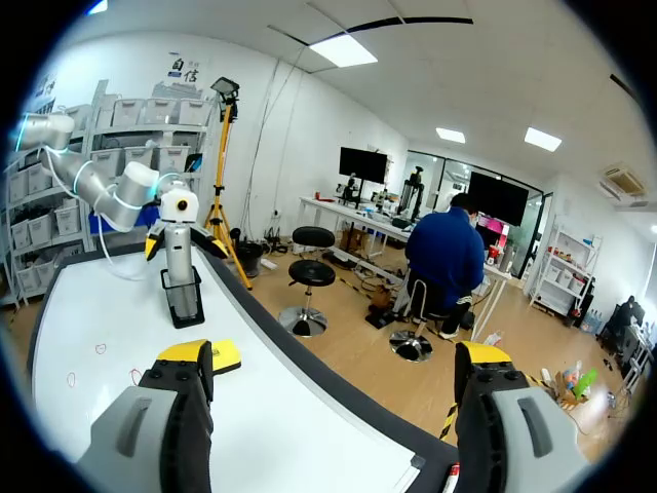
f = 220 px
- Which is further off, the surface at <199, 272> or the surface at <442, 243>?
- The surface at <442, 243>
- Which is further into the scene, the surface at <315, 310> or the surface at <385, 285>?
- The surface at <385, 285>
- How far from the camera would you say the surface at <234, 138> is?
- 2.14 m
